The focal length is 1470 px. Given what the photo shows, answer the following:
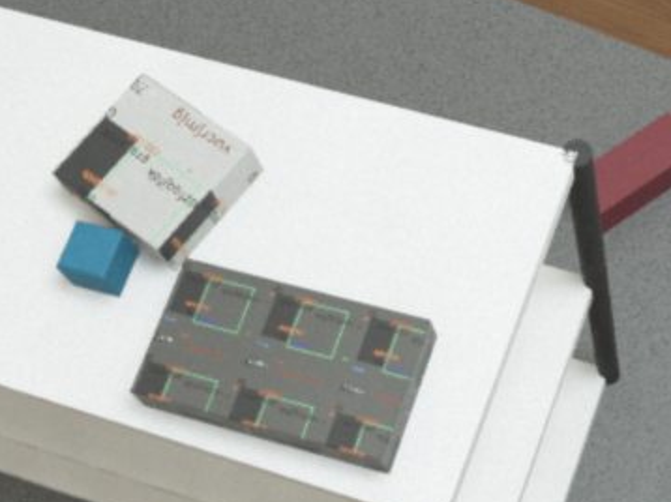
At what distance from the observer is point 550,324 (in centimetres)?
91.1

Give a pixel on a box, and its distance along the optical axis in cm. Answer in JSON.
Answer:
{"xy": [287, 364], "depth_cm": 72.8}

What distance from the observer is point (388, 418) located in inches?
27.74

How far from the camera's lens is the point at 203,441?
74.8 cm

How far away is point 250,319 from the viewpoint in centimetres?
74.3

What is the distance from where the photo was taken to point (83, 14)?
1316 mm
